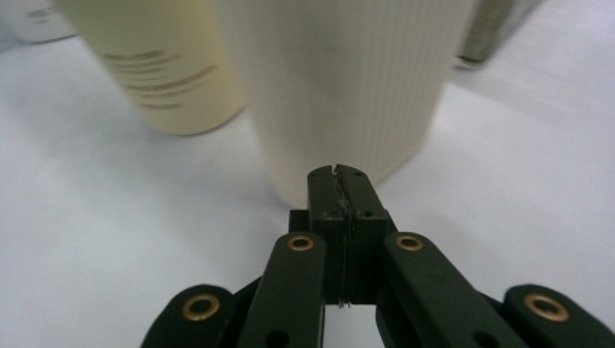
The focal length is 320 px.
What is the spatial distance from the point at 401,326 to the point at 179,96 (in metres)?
0.15

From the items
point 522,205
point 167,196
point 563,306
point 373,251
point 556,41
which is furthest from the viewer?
point 556,41

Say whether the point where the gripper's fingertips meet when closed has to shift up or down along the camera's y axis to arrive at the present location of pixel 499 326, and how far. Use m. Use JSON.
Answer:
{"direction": "down", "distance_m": 0.017}

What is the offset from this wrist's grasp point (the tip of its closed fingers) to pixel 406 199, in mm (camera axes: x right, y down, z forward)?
(42, 6, 46)

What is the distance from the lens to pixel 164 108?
17.2cm

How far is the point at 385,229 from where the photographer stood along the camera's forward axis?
3.03 inches

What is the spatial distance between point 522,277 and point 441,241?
3.5 cm

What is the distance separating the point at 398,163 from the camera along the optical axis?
0.16m

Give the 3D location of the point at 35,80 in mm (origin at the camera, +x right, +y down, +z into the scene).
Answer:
(-210, -72, 243)

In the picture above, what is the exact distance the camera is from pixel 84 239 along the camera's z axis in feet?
0.54

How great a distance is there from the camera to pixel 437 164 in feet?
0.55

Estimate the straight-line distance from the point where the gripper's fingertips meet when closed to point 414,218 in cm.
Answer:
6.1

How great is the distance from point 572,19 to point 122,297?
0.33 metres

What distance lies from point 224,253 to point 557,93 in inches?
8.27

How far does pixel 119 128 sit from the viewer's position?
0.21 metres

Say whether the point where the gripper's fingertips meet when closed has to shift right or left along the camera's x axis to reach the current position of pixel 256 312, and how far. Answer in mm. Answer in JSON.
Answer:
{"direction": "left", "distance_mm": 17}

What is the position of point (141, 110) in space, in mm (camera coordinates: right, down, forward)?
(-95, -36, 180)

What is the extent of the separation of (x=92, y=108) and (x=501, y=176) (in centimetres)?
26.1

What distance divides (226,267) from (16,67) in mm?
259

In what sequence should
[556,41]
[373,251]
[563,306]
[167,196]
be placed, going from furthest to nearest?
[556,41], [167,196], [373,251], [563,306]

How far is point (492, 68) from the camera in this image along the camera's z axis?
20.1cm

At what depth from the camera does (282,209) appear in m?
0.16

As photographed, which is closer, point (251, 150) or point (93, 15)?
point (93, 15)

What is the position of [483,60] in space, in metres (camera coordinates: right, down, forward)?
(0.111, -0.071, 0.197)

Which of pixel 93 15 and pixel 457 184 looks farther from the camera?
pixel 457 184

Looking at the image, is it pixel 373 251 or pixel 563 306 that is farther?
pixel 373 251

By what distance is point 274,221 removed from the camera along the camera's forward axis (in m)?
0.16
